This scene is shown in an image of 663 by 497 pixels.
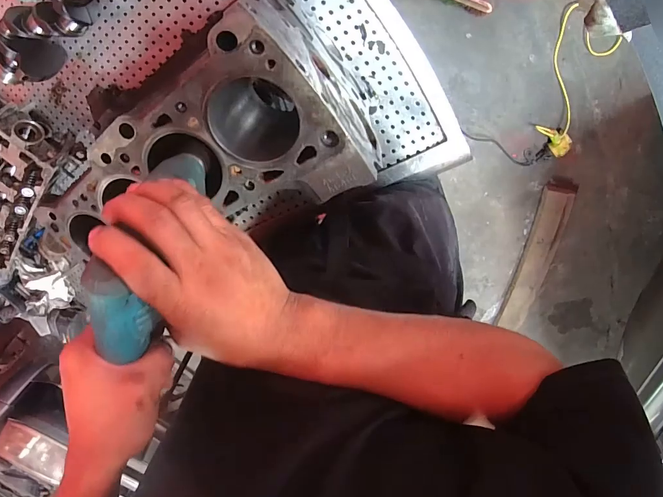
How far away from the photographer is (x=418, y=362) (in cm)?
26.8

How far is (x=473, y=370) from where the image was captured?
26.8cm

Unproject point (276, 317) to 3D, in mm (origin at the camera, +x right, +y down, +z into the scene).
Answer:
(-36, 46, 261)

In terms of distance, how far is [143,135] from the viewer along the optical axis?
30.5cm

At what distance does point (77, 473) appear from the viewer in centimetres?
19.2

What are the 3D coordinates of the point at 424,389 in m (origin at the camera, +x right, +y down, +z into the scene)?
(0.070, 0.094, 0.264)

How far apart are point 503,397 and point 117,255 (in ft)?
0.899

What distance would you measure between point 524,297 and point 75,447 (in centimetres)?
165.4

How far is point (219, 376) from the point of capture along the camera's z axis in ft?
0.939

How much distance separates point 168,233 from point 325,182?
0.472 ft

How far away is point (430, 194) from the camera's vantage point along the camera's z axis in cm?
58.3

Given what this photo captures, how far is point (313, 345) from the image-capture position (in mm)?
262

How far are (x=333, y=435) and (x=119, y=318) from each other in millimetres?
150

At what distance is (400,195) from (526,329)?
1420 mm

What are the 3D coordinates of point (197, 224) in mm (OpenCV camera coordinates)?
(-80, -15, 233)

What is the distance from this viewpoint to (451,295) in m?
0.459

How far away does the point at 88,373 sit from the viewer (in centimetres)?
21.0
